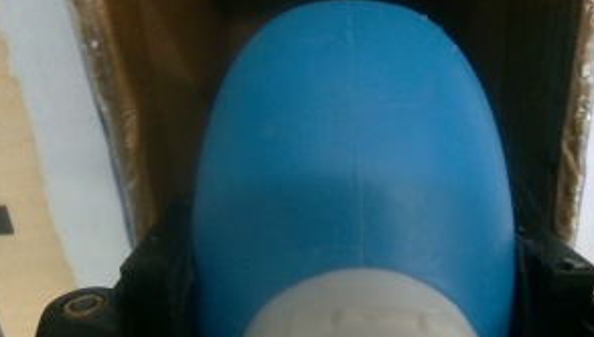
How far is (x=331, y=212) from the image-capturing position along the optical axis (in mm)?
71

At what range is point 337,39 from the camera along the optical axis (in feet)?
0.268

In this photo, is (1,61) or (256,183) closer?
(256,183)

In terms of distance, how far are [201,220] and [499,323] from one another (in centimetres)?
5.7

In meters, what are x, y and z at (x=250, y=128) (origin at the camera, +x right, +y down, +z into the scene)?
(-0.008, -0.007, 0.078)

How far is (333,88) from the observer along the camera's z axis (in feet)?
0.255

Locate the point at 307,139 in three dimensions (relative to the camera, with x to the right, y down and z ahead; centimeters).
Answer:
(0.2, -0.5, 7.5)

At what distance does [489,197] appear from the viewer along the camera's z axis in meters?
0.078

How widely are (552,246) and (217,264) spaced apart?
61 mm

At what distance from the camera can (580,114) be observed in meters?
0.089

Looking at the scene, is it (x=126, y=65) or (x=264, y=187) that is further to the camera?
(x=126, y=65)

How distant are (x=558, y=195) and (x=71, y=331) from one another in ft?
0.278

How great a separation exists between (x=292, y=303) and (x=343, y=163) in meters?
0.024

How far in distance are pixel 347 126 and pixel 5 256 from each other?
323mm

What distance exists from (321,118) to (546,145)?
0.175 feet

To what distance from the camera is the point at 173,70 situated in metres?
0.132

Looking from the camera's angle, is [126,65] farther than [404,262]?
Yes

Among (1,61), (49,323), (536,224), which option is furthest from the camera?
(1,61)

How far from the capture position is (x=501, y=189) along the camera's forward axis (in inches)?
3.15

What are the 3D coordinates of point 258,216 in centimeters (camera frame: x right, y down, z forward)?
(-0.6, 0.8, 7.4)

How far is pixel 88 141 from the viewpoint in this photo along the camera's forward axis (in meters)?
0.272

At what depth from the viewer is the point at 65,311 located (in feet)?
0.218

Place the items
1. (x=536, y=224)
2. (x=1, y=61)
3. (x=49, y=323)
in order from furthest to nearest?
(x=1, y=61)
(x=536, y=224)
(x=49, y=323)
